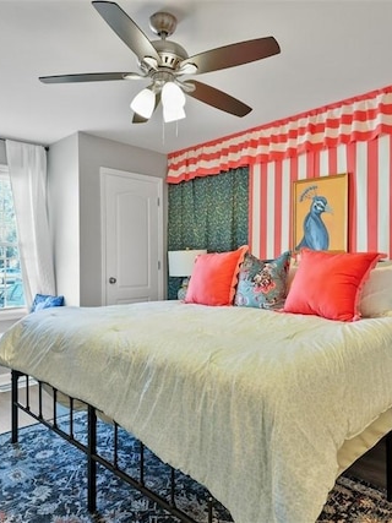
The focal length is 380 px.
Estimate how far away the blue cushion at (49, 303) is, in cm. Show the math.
Endpoints: (31, 307), (64, 299)
Real size ≈ 34.4 cm
Apparent size = √((64 − 31)² + (307 − 299)²) = 34 px
Distance = focal length × real size ÷ apparent size = 380 × 34.4 ÷ 34 = 384.5 cm
